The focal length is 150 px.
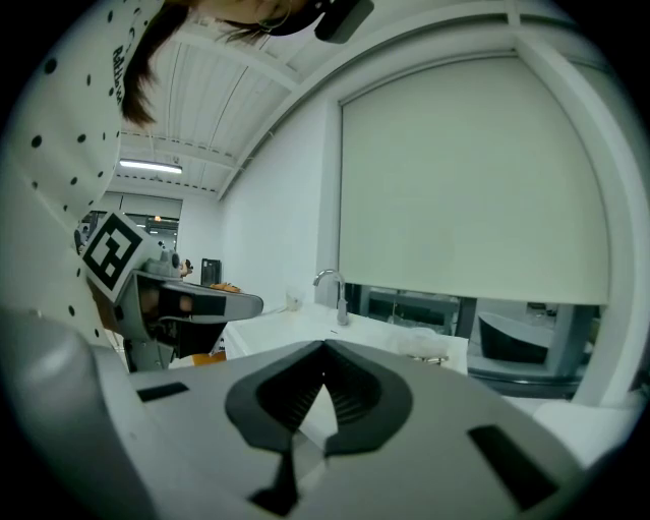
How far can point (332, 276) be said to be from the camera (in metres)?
0.998

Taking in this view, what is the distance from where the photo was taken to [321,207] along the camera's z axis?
3.011 ft

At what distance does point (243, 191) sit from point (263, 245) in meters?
1.314

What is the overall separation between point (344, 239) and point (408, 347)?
71.8cm

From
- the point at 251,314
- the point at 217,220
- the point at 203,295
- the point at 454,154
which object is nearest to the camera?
the point at 203,295

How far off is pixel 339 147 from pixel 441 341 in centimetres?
131.3

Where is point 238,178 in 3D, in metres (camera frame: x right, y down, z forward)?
(-1.609, -1.513, 2.447)

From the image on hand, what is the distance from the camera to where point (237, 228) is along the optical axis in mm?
2095

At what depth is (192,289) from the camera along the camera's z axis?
0.115 m

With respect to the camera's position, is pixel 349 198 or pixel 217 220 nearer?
pixel 349 198

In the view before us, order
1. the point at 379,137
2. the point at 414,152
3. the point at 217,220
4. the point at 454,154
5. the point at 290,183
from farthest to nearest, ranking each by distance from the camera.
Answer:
the point at 217,220 → the point at 290,183 → the point at 379,137 → the point at 414,152 → the point at 454,154

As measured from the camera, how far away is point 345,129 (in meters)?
0.999

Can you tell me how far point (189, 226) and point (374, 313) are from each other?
4.155 metres

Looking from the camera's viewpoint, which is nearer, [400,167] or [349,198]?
[400,167]

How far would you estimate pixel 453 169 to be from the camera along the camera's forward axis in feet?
1.762

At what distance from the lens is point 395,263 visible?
29.31 inches

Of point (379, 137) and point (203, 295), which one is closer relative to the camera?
point (203, 295)

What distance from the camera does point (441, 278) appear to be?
58.4 cm

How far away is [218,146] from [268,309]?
2.673 m

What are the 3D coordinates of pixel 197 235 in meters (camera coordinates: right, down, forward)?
(-3.010, -0.585, 3.018)

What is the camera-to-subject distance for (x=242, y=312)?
0.143m

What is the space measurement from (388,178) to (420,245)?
0.426 m

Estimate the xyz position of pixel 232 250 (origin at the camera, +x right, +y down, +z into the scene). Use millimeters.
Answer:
(-1476, -149, 2234)
